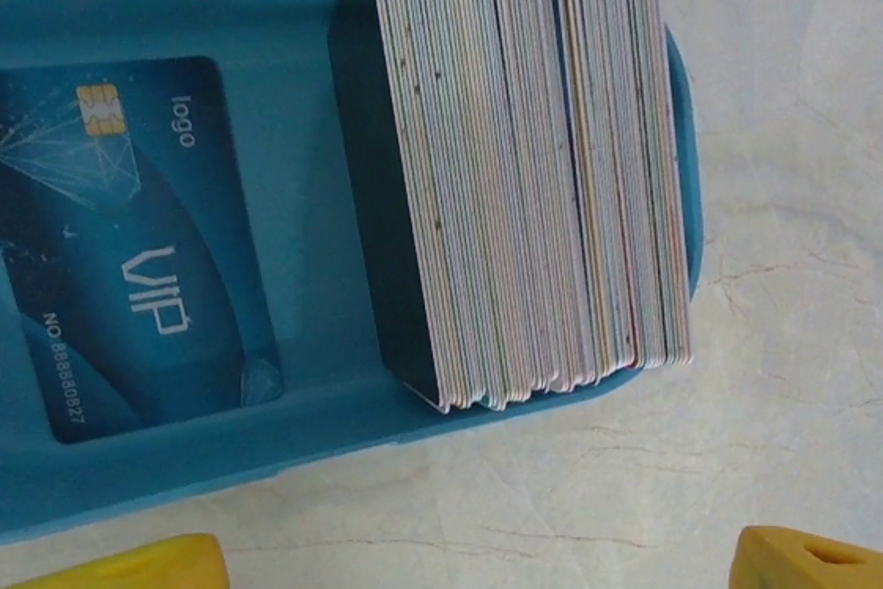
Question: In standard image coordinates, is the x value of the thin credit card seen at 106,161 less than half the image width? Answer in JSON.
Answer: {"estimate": "yes"}

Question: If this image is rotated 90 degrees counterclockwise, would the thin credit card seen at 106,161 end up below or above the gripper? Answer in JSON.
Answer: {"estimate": "below"}

